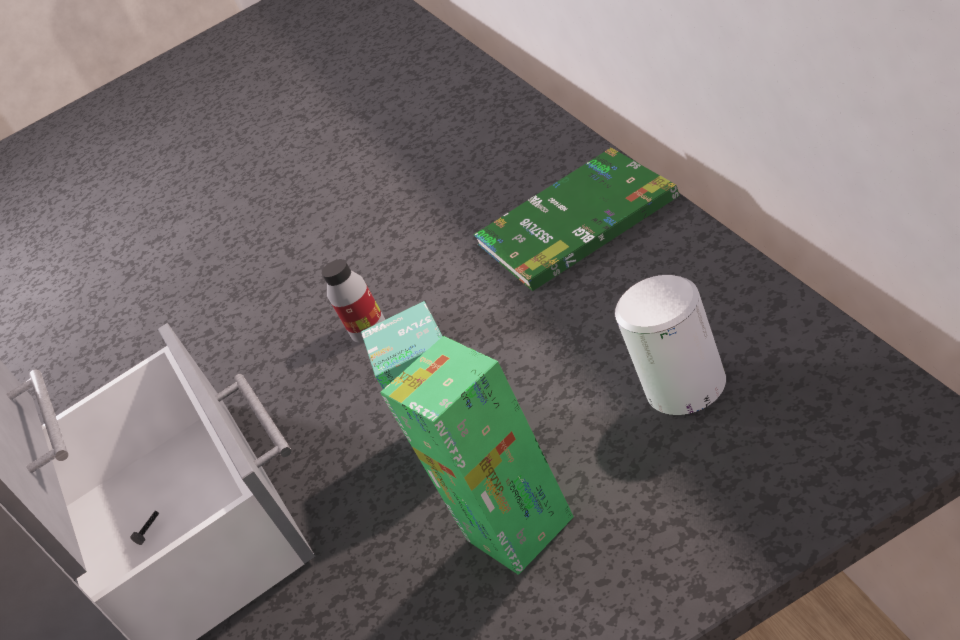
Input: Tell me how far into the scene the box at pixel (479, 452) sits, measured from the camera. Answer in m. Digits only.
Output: 0.873
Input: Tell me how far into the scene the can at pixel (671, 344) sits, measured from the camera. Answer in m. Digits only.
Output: 0.954
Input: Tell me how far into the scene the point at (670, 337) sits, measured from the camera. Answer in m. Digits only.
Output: 0.949
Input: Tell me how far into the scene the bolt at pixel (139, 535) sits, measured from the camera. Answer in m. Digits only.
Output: 1.133
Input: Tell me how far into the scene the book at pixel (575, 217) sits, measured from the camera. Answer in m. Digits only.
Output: 1.284
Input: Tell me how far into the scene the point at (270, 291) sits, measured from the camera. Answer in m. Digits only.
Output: 1.439
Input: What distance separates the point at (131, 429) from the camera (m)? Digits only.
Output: 1.234
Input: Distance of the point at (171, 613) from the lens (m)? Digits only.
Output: 0.992
